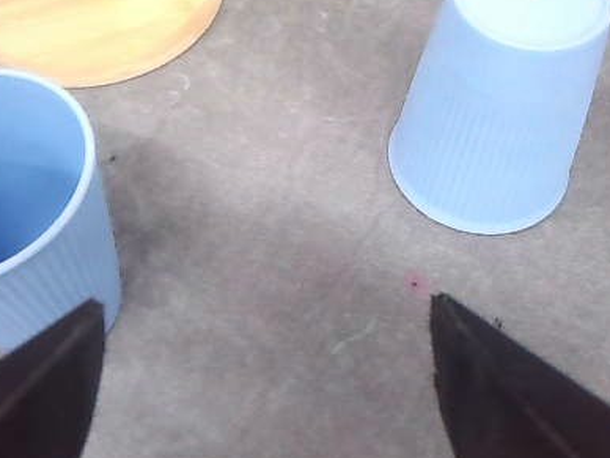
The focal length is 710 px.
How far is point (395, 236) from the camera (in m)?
0.32
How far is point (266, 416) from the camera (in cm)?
28.1
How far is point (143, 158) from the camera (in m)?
0.35
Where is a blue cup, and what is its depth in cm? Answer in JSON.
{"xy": [485, 136], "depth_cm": 27.8}
